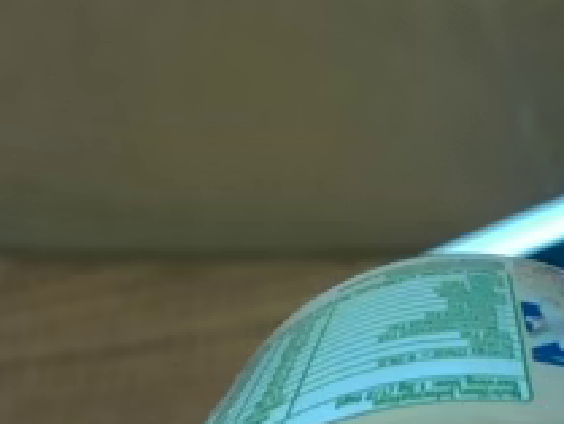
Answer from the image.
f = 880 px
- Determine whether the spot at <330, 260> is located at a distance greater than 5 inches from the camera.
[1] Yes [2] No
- 1
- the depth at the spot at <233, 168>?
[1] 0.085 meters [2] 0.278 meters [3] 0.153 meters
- 2
